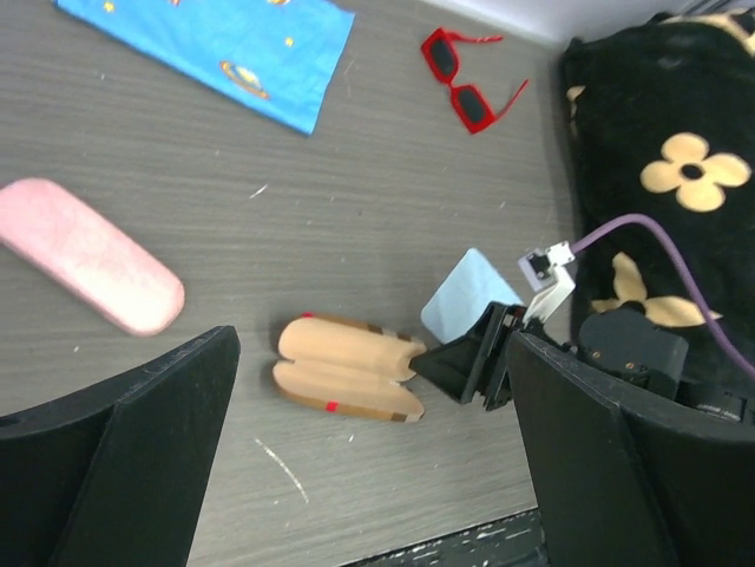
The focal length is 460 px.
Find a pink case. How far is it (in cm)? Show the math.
Position in the image: (48, 227)
Edges: (65, 285), (110, 223)
Size in the image = √((110 − 65)² + (285 − 223)²) = 77 px
Actual size ≈ 6.0 cm
Distance from the camera = focal length × actual size / size in the image = 460 × 6.0 / 77 = 35.8 cm
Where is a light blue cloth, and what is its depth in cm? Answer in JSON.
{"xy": [473, 284], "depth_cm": 59.2}
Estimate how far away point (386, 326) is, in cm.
52.0
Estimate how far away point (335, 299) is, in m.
0.496
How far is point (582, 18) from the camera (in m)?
0.773
